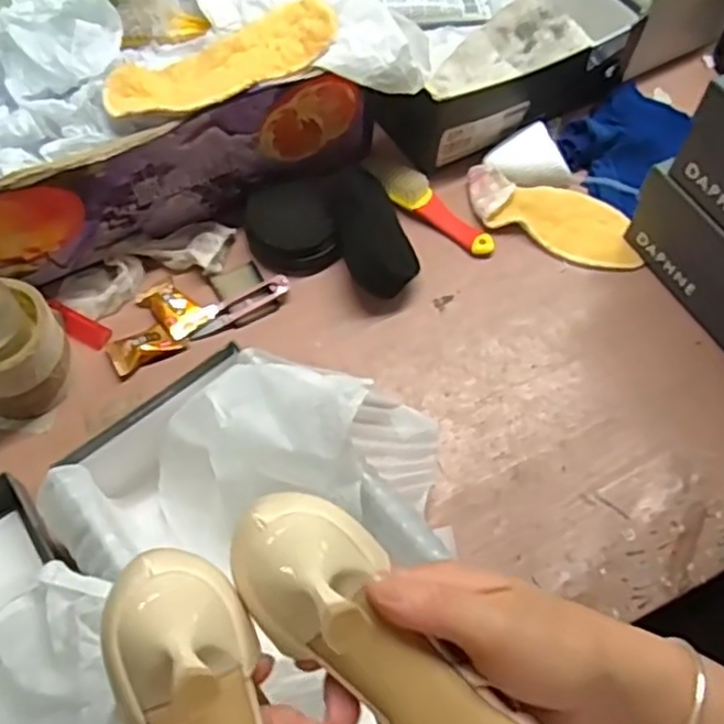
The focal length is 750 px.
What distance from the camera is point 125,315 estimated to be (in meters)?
0.671

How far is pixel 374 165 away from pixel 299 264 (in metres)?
0.136

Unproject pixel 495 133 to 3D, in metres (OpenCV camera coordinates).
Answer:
(0.132, -0.227, 0.741)

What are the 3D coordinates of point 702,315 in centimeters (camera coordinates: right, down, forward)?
(29.7, -4.1, 66.3)

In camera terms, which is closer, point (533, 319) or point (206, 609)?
point (206, 609)

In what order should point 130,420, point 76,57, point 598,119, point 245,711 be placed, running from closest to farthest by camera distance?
1. point 245,711
2. point 130,420
3. point 76,57
4. point 598,119

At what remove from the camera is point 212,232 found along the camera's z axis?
2.288 ft

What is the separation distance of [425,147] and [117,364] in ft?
1.162

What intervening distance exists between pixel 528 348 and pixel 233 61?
0.351 meters

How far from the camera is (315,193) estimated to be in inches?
26.45

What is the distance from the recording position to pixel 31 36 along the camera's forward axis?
0.600m

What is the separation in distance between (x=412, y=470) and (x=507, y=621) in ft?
0.966

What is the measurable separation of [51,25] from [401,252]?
0.351 m

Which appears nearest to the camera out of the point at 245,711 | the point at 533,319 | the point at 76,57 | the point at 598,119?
the point at 245,711

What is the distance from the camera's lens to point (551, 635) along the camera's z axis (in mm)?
305

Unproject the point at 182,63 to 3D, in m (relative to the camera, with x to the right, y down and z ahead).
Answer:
(-0.152, -0.252, 0.620)

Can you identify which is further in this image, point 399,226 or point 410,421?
point 399,226

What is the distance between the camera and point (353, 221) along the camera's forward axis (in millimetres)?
650

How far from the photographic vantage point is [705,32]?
0.817m

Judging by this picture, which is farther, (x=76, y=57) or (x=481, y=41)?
(x=481, y=41)

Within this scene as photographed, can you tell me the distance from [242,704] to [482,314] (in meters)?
0.451

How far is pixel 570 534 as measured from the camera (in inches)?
22.86

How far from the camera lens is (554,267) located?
70.7cm
